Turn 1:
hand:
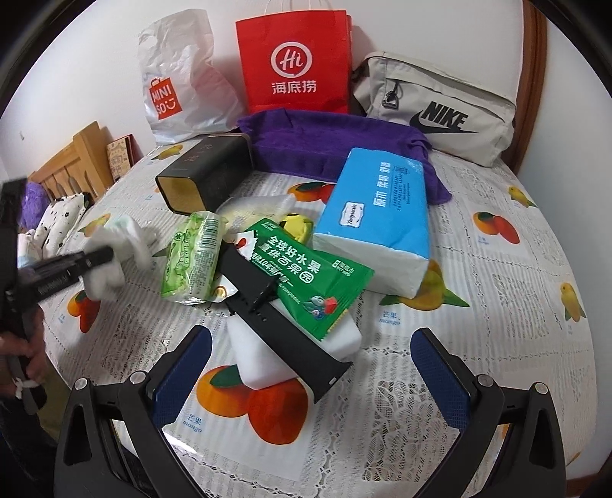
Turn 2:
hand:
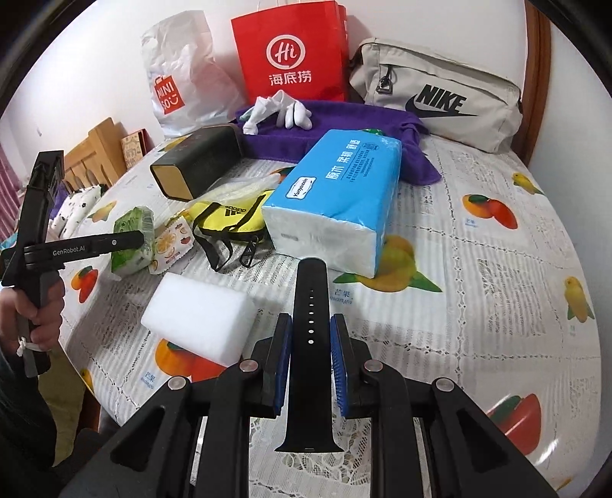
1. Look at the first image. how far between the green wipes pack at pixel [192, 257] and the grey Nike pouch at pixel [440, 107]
They're about 0.470 m apart.
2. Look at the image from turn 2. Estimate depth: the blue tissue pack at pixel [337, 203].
Close to 0.159 m.
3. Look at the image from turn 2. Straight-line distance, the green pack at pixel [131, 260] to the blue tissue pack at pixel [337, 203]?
About 0.211 m, straight-line.
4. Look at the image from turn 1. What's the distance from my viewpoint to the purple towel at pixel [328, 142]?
The camera is 0.386 m from the purple towel at pixel [328, 142].
